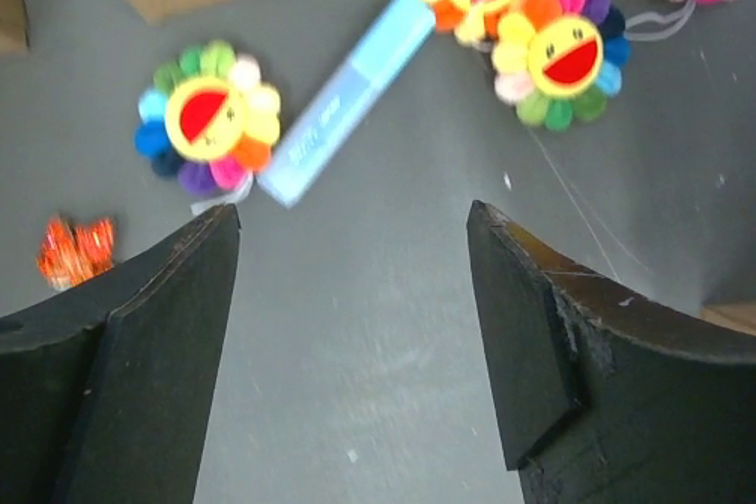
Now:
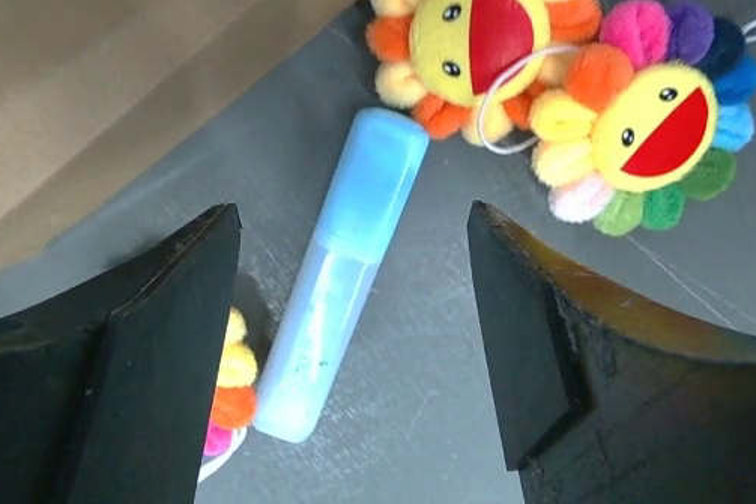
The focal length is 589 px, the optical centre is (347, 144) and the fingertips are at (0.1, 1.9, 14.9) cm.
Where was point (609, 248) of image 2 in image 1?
[520, 133]
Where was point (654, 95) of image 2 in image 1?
[570, 30]
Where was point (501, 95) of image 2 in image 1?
[485, 8]
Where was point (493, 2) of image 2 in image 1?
out of view
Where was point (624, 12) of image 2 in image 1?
out of view
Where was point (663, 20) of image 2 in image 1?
out of view
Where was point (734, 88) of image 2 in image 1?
[614, 50]
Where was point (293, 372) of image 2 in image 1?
[302, 146]
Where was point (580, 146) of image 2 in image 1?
[522, 48]
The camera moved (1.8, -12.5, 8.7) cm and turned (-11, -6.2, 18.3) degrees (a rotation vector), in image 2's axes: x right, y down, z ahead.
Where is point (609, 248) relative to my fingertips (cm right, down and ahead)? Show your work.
In image 1: (520, 133)
Lens distortion: small
Without the rotation = (520, 133) rotated by (11, 6.2, -18.3) degrees = (566, -52)
Parallax in y = -52 - 248 = -300 px
Pixels from centre = -52 - 144 = -196 px
Depth = (focal length * move down - pixels from centre * move ahead) / parallax = (589 * (-12.5) - (-196) * 8.7) / (-300) = (-7362.5 - (-1705.2)) / (-300) = -5657.3 / (-300) = 18.9 cm
Right of the camera = (x - centre x) * depth / focal length = (609 - 347) * 18.9 / 589 = 8.4 cm
Down from the camera = (y - centre y) * depth / focal length = (248 - 144) * 18.9 / 589 = 3.3 cm
Offset = (right, down, depth) - fingertips = (8.4, 3.3, 18.9) - (0.1, 1.9, 14.9) = (8.3, 1.4, 4.0) cm
Would closing now pinch that exact spot? no
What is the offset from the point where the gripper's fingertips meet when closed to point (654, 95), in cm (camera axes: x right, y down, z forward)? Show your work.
In image 1: (570, 30)
Lens distortion: small
Without the rotation = (570, 30) rotated by (11, 6.2, -18.3) degrees = (592, -185)
Parallax in y = -185 - 95 = -280 px
Pixels from centre = -185 - 144 = -329 px
Depth = (focal length * move down - pixels from centre * move ahead) / parallax = (589 * (-12.5) - (-329) * 8.7) / (-280) = (-7362.5 - (-2862.3)) / (-280) = -4500.2 / (-280) = 16.1 cm
Right of the camera = (x - centre x) * depth / focal length = (654 - 347) * 16.1 / 589 = 8.4 cm
Down from the camera = (y - centre y) * depth / focal length = (95 - 144) * 16.1 / 589 = -1.3 cm
Offset = (right, down, depth) - fingertips = (8.4, -1.3, 16.1) - (0.1, 1.9, 14.9) = (8.3, -3.2, 1.2) cm
Would closing now pinch that exact spot? no
